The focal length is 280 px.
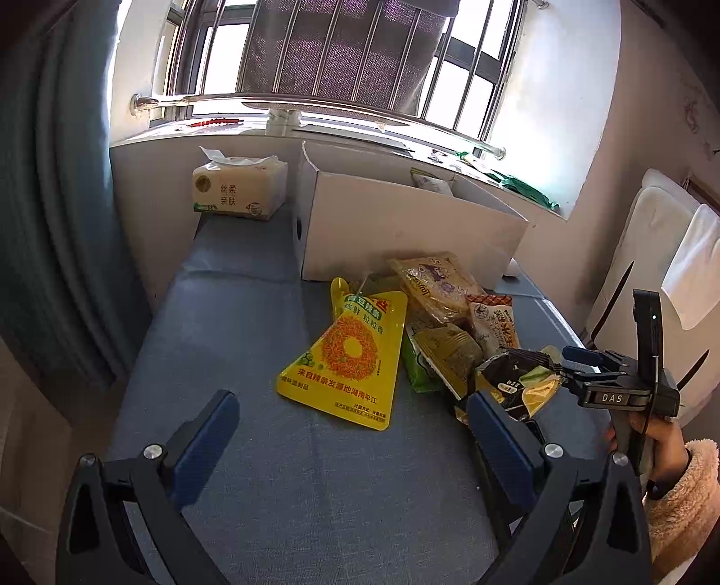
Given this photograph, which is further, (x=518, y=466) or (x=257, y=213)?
(x=257, y=213)

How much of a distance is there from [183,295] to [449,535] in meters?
0.301

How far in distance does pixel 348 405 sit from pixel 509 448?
0.126 metres

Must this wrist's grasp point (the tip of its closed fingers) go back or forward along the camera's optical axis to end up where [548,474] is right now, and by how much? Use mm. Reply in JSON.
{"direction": "back", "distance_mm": 78}

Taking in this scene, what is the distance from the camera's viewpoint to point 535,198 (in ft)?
2.039

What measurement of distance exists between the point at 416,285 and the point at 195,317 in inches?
7.93

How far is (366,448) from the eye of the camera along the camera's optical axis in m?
0.171

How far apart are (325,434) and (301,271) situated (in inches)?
6.83

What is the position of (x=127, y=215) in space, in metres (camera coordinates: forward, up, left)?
(0.415, 0.206, 0.486)

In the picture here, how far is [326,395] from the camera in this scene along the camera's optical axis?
0.607 ft

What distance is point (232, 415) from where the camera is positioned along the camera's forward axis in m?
0.097

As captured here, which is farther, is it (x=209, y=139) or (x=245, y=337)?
(x=209, y=139)

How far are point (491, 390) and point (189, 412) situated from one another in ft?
0.659

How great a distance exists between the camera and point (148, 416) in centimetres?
14.4

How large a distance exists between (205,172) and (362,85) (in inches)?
26.78

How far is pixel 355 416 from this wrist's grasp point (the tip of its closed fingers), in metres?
0.064

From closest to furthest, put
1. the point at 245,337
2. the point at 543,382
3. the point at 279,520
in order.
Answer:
the point at 279,520
the point at 543,382
the point at 245,337

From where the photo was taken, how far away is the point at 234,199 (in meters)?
0.357

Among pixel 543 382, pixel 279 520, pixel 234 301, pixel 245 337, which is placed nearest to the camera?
pixel 279 520

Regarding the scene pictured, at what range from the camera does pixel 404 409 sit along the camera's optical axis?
7.92 inches

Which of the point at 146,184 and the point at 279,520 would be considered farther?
the point at 146,184

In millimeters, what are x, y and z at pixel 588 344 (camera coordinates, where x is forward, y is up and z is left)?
(1024, -163, -1189)

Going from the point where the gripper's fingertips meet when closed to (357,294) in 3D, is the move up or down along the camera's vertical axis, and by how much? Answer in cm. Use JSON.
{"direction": "up", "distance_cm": 5.0}

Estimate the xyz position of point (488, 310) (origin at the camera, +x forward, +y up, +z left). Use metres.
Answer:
(0.233, 0.001, -0.124)

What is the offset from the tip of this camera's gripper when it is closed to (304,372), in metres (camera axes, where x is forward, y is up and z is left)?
(0.059, -0.008, 0.035)

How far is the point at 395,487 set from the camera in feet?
0.500

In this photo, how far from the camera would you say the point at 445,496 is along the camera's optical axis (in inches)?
5.91
